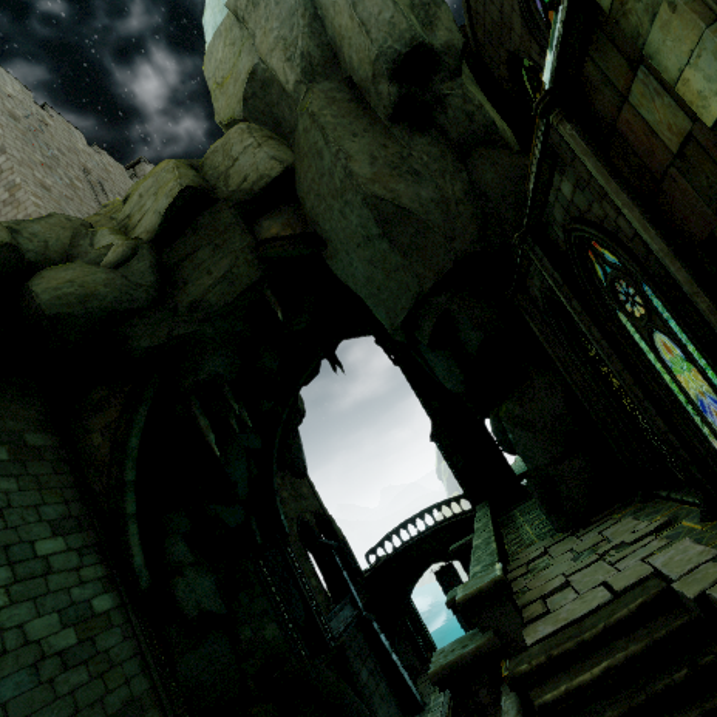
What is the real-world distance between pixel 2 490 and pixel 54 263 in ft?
20.3

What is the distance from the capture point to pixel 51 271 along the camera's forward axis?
1418 centimetres

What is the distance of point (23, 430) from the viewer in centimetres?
1437

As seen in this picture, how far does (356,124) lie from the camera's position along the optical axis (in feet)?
42.5

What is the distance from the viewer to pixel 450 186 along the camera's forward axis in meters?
12.5

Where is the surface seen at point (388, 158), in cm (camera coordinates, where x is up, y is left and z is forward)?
(509, -84, 1263)

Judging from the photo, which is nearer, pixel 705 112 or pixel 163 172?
pixel 705 112

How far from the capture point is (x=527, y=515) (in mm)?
18059

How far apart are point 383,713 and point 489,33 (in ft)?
94.3

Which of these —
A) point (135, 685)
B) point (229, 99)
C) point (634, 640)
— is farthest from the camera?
point (229, 99)

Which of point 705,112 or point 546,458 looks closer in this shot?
point 705,112

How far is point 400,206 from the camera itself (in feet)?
40.1

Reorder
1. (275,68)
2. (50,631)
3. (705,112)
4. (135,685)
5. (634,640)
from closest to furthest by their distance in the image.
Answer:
(705,112) < (634,640) < (50,631) < (135,685) < (275,68)

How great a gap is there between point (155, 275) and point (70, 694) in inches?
411

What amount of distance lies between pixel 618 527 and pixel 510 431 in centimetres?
382

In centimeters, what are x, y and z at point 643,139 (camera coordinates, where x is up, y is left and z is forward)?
(217, -284, 467)

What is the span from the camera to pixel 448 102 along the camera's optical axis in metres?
12.7

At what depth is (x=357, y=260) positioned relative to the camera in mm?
14056

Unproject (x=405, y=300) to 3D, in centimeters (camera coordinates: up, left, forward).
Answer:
(157, -135, 1332)

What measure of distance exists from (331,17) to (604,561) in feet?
47.7

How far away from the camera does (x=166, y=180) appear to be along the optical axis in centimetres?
1524

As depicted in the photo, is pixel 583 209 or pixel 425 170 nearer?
pixel 583 209

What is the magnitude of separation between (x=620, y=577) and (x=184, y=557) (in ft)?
41.9
